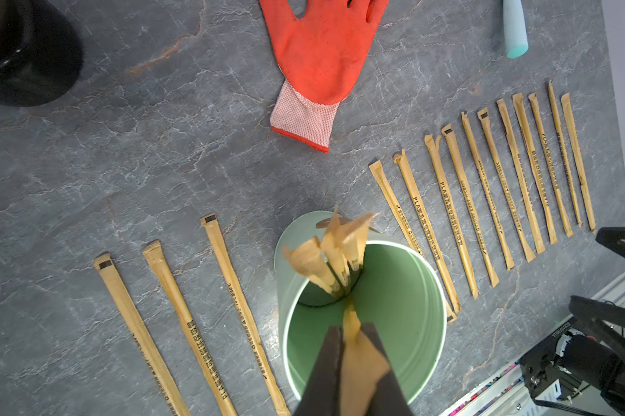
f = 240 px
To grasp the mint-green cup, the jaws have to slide right.
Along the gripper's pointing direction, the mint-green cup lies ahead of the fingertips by 57 millimetres.
